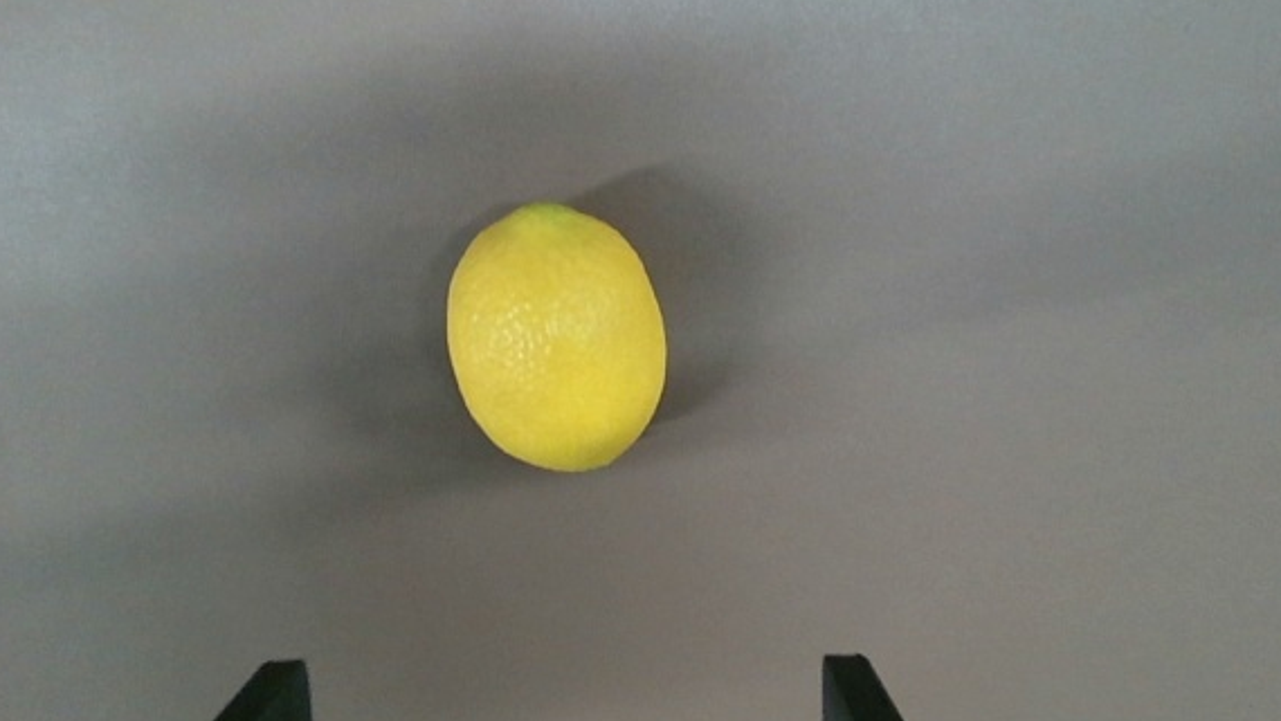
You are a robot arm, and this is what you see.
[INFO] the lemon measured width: 6.3 cm
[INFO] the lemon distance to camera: 23.9 cm
